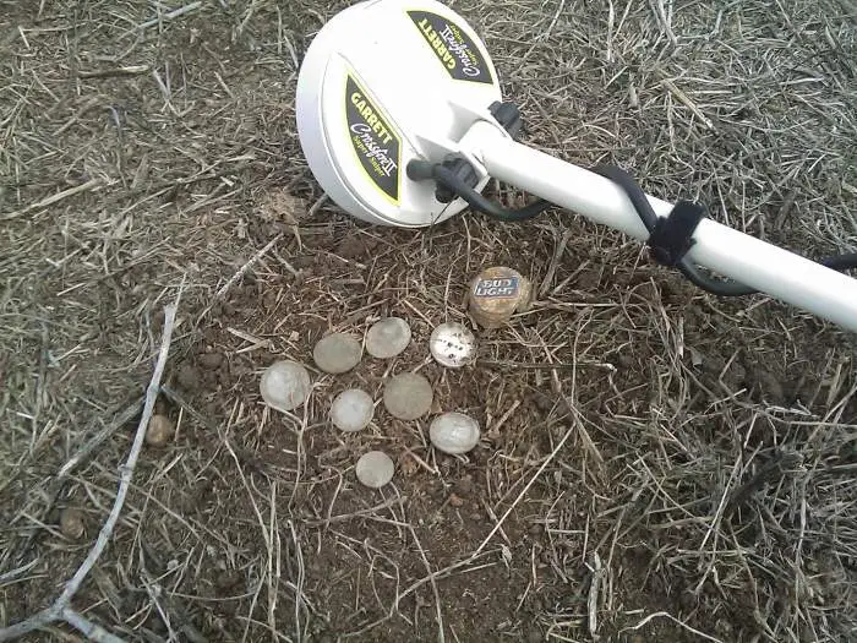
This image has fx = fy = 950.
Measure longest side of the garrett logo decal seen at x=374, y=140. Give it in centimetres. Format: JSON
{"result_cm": 6.9}
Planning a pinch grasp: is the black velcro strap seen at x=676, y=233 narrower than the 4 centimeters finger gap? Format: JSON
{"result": true}
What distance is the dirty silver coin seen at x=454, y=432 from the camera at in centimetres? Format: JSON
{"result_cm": 47.4}
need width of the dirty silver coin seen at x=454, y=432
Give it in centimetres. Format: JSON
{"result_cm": 2.4}
